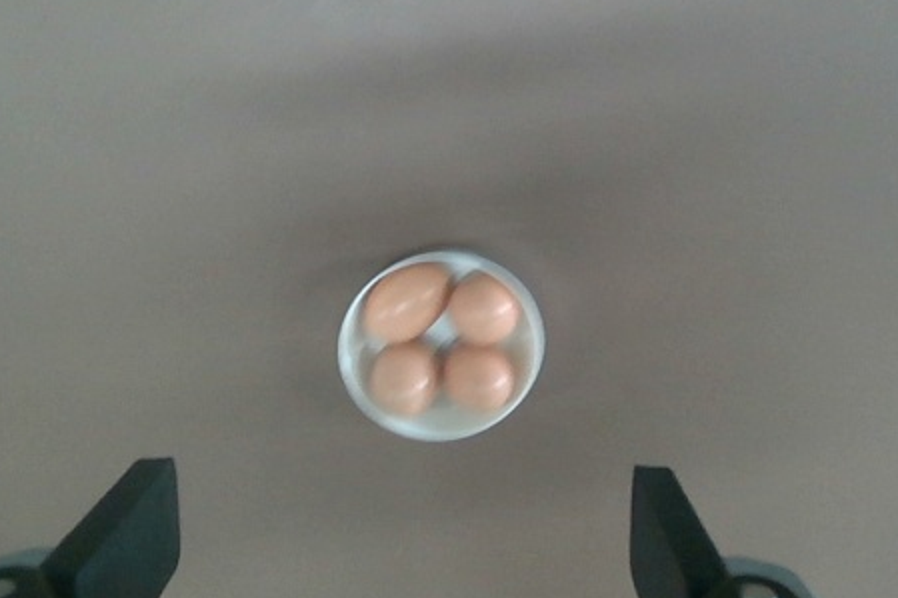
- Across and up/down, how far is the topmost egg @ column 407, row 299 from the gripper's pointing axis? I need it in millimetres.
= 20 left / 33 down
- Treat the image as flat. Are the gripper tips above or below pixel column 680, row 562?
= above
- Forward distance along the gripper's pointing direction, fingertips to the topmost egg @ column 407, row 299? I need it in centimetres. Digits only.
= 29.7
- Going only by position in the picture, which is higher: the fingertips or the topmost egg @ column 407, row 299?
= the topmost egg @ column 407, row 299
